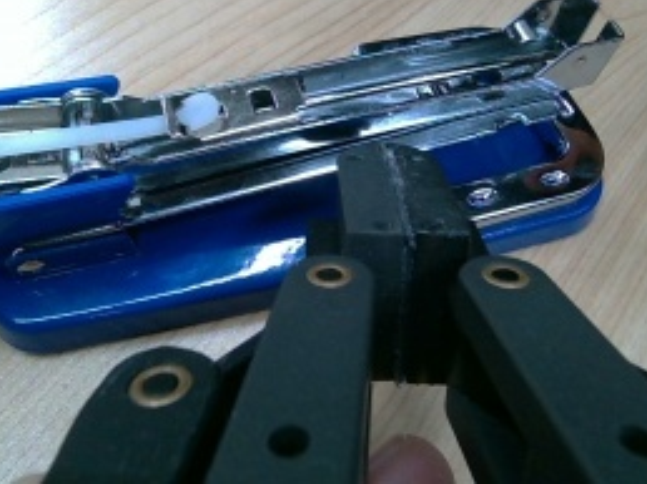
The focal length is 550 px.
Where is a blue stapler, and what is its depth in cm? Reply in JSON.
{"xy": [139, 201], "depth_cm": 9.9}
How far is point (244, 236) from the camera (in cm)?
10.8
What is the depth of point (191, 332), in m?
0.108
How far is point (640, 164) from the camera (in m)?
0.144
